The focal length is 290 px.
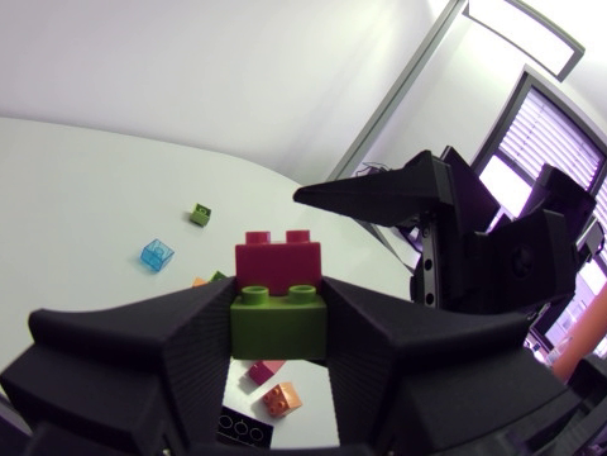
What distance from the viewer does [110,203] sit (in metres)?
0.36

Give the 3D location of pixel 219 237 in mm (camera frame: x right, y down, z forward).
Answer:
(-146, 18, 487)

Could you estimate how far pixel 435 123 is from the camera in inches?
80.78

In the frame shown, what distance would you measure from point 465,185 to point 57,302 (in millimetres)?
1630

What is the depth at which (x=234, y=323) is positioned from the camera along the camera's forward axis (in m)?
0.09

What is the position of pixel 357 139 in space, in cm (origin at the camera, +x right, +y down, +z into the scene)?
(21.8, -34.4, 109.1)

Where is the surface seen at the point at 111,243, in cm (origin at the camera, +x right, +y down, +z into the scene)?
(-24.5, 2.5, 31.1)

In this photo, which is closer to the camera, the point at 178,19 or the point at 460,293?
the point at 460,293

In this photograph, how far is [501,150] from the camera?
203.3 cm

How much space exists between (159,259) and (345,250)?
579 millimetres

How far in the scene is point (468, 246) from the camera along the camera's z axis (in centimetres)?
14.0

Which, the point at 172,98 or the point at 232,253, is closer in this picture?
the point at 232,253

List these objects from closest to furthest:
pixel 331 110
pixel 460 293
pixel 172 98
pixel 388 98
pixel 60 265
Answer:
1. pixel 460 293
2. pixel 60 265
3. pixel 172 98
4. pixel 388 98
5. pixel 331 110

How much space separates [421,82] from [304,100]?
1.34m

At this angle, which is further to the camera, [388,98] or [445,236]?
[388,98]

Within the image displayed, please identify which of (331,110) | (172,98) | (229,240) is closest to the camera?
(229,240)

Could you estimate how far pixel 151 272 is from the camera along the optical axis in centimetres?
32.2

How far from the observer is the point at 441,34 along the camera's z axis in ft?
2.87

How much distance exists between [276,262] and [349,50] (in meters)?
1.14

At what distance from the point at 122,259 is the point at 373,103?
1421 millimetres

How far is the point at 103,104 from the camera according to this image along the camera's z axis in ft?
1.57

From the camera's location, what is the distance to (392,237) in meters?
1.38

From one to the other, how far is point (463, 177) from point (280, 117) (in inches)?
39.46
